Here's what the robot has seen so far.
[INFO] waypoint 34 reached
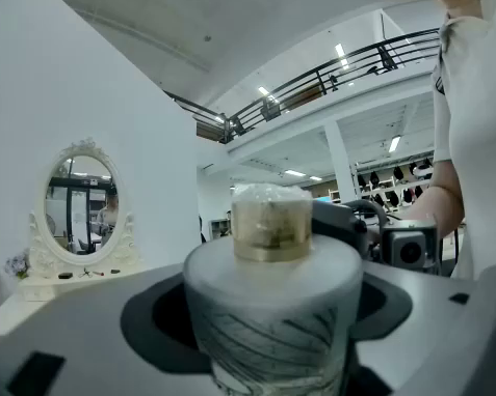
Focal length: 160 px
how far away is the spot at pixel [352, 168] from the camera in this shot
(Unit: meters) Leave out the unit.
2.28
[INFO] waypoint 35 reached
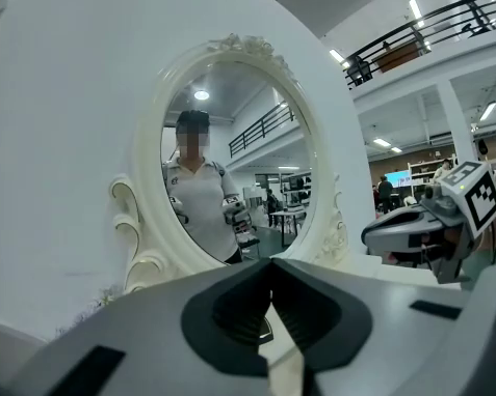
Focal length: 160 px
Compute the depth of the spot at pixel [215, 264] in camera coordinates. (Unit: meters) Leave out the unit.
0.30
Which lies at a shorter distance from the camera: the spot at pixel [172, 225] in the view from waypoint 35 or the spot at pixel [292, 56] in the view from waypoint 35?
spot at pixel [172, 225] in the view from waypoint 35
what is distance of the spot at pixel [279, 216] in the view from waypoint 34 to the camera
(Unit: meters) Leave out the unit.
0.07
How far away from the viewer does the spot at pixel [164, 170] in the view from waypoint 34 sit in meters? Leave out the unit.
1.27
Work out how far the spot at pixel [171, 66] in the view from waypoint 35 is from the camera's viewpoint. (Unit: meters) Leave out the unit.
0.25
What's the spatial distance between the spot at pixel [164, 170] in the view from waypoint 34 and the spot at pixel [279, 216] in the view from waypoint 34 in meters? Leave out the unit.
1.42
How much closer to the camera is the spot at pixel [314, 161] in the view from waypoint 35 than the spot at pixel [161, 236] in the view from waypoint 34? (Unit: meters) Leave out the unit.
0.63
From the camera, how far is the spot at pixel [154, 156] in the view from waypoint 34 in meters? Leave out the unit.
1.21
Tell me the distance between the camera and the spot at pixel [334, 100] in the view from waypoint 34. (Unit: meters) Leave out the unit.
2.28
